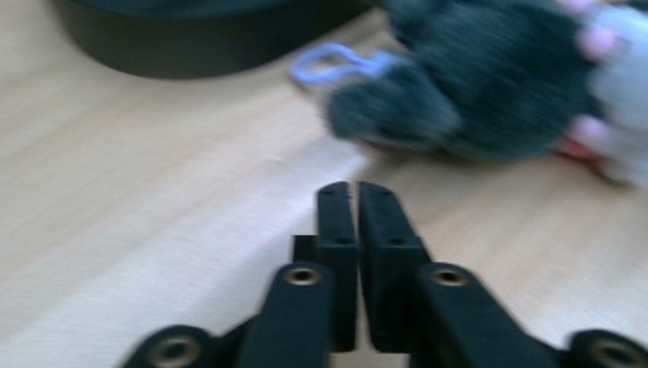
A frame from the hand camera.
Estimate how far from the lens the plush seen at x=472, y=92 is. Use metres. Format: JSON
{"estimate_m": 0.122}
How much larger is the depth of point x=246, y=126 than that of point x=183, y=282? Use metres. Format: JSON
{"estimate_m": 0.036}
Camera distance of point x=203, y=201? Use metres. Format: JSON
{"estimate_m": 0.137}
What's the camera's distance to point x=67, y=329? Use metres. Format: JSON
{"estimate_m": 0.111}
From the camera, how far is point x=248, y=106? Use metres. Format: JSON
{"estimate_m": 0.163}
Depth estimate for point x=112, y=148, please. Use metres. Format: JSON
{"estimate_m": 0.147}
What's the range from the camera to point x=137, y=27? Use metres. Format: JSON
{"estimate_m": 0.149}
